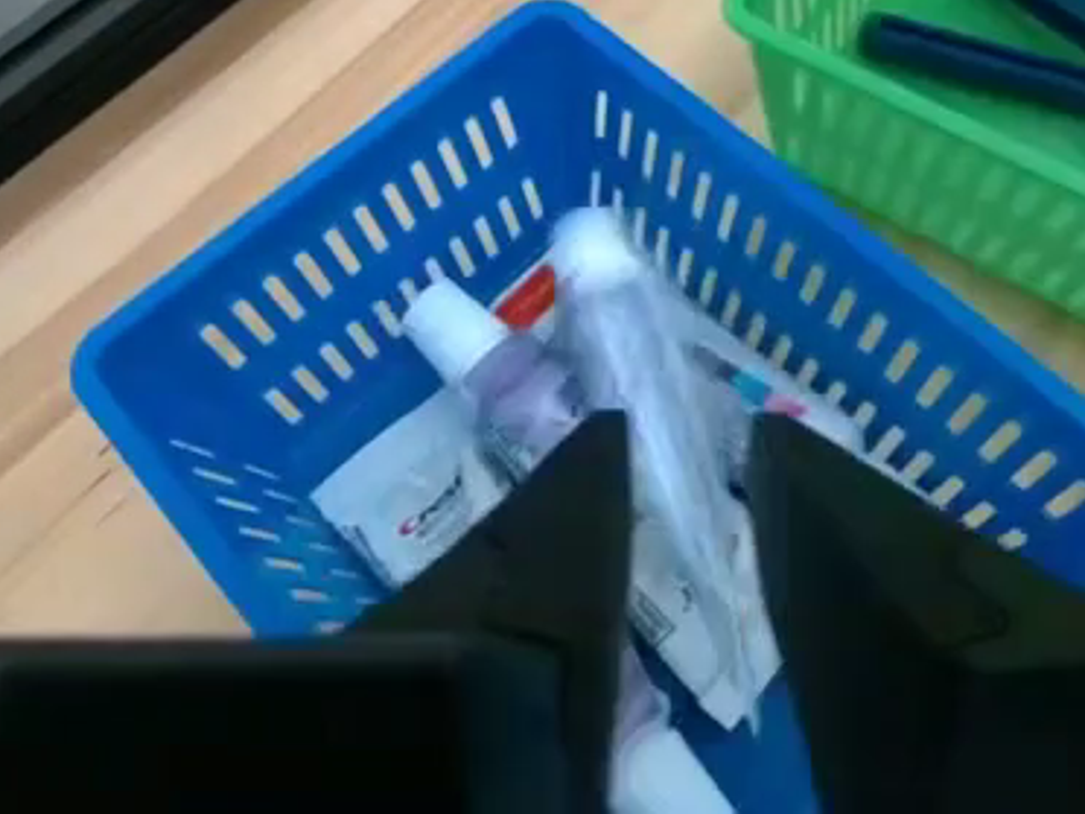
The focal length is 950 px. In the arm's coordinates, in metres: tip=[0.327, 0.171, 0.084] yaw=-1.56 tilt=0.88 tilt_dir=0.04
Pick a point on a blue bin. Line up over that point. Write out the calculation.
Blue bin: pixel (246, 371)
Going straight down, the gripper lands at: (681, 595)
Gap right in the image ≈ -0.081 m
Gap up in the image ≈ 0.039 m
Image right, in the arm's axes = (cos(yaw), sin(yaw)) = (cos(-1.56), sin(-1.56)) = (0.011, -1.000)
Image up, in the arm's axes = (-sin(yaw), cos(yaw)) = (1.000, 0.011)
Move = gap right × image right + gap up × image up = -0.081 × (0.011, -1.000) + 0.039 × (1.000, 0.011) = (0.038, 0.081) m
New position = tip + move = (0.327, 0.171) + (0.038, 0.081) = (0.365, 0.252) m
Length of the move = √(0.038² + 0.081²) = 0.089 m
Lined up already (within 0.02 m)? 0.089 ≥ 0.02, so no
